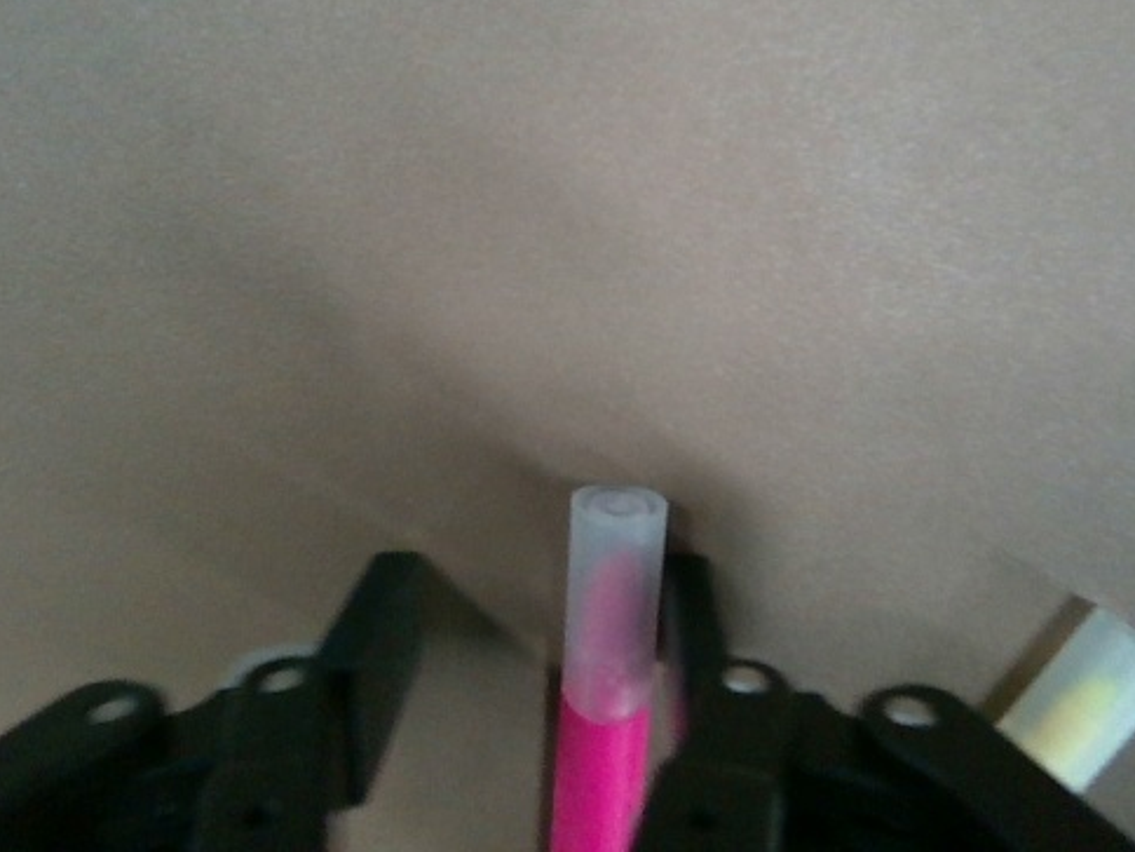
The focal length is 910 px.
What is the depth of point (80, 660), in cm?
15.4
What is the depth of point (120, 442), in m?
0.146
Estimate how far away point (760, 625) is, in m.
0.151
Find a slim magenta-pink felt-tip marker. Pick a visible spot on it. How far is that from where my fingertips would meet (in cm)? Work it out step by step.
Where the fingertips would meet: pixel (540, 642), depth ≈ 16.4 cm
Slim magenta-pink felt-tip marker: pixel (603, 714), depth ≈ 14.2 cm
Forward = object depth - fingertip depth = 14.2 - 16.4 = -2.2 cm
Right of the fingertips ≈ 1.1 cm
Down from the fingertips ≈ 0.3 cm
Straight-line distance = √(forward² + right² + down²) = √((-2.2)² + 1.1² + 0.3²) = 2.5 cm
